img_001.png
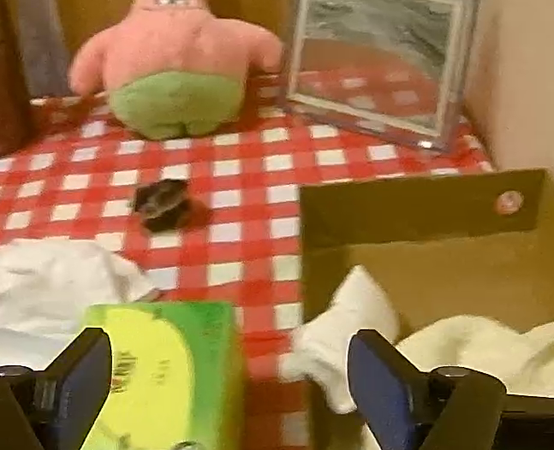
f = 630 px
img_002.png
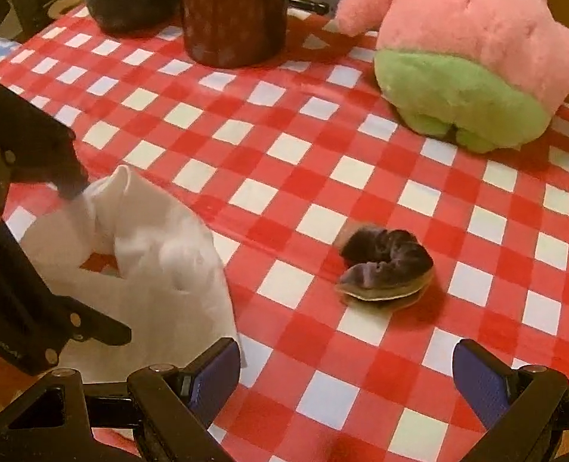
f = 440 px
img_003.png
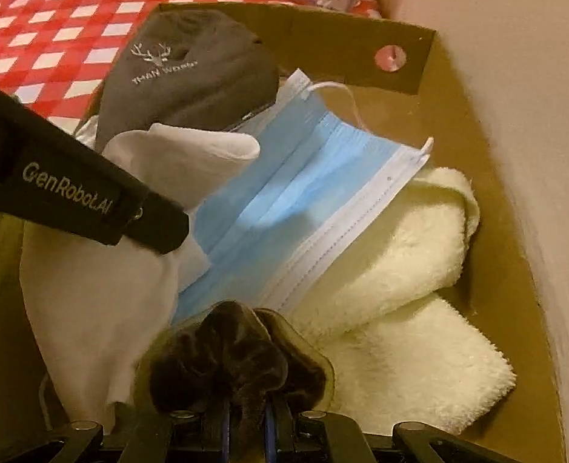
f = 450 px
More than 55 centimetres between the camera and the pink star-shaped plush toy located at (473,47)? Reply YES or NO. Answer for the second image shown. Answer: NO
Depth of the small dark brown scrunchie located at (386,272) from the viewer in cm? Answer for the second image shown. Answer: 24.0 centimetres
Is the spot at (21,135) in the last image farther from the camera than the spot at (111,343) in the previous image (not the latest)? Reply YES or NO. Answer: NO
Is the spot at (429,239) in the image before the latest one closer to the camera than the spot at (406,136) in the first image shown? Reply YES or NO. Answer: YES
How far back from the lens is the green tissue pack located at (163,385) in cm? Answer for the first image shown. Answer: 33.9 centimetres
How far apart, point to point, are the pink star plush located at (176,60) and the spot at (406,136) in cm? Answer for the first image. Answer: 25.7 centimetres
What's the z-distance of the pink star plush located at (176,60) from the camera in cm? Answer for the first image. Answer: 66.2 centimetres
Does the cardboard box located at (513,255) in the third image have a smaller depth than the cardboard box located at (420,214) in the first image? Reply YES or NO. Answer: YES
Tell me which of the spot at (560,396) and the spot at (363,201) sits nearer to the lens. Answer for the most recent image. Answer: the spot at (560,396)
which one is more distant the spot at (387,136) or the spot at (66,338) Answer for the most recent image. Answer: the spot at (387,136)
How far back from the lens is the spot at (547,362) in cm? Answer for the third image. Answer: 15.1 centimetres
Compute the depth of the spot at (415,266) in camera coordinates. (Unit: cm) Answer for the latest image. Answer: 20.1 centimetres
